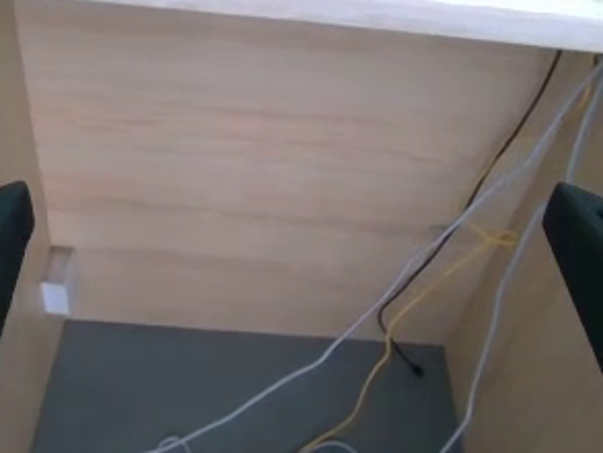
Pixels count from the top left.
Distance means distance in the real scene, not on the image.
| the spot at [420, 318] ↔ the spot at [412, 262] distance | 16 cm |
| range the spot at [31, 416] to the spot at [328, 71] | 72 cm |
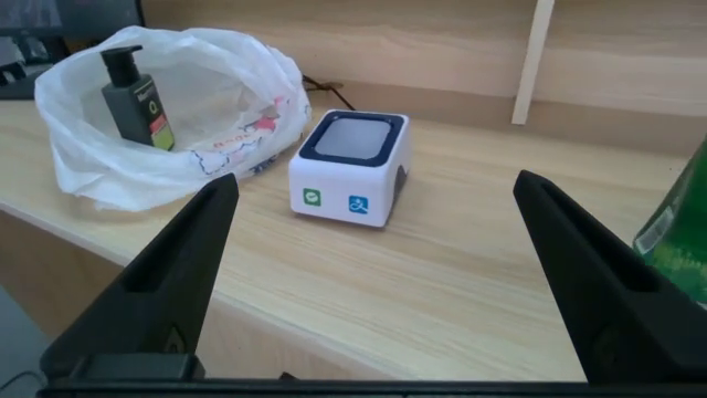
| the spot at [277, 245] ↔ the spot at [294, 182] distance | 6 cm |
| range the spot at [679, 360] to the spot at [371, 286] | 22 cm |
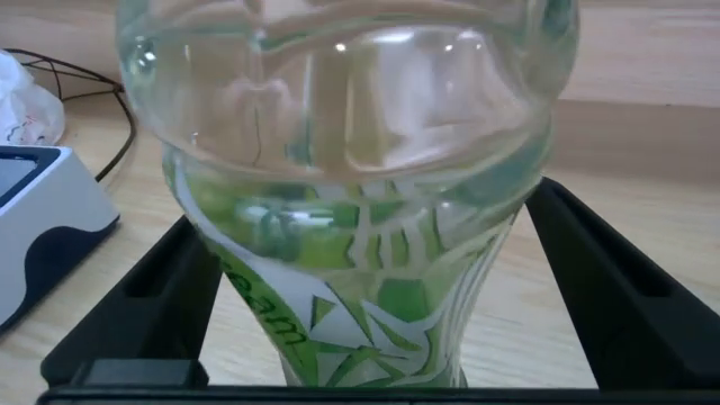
| the spot at [682, 50] ↔ the spot at [657, 110] distance | 5 cm |
| range the spot at [609, 210] to the spot at [37, 93] | 54 cm |
